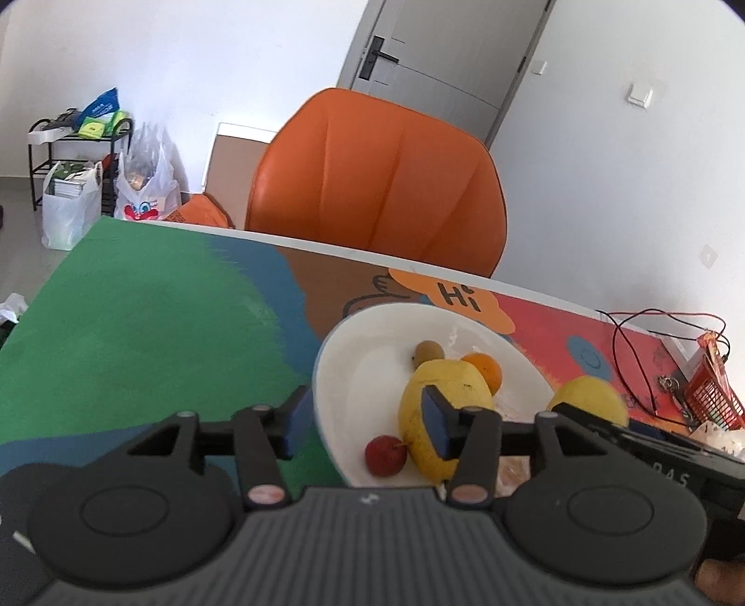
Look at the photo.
- Is the round orange or is the rack the farther one from the camera?
- The rack is the more distant one.
- Tell me the distance between the rack @ column 125, row 127 and the white plate @ column 363, row 371. No need to be exact.
- It comes to 177 centimeters.
- i wonder if the red berry is wider than 3.8 centimeters
- No.
- Of the white plate and the red berry, which one is farther from the camera?
- The white plate, by depth.
- Tell me how far it is between the round orange @ column 484, row 358 and the red berry @ column 386, row 453. No need to be exact.
- About 12 centimeters apart.
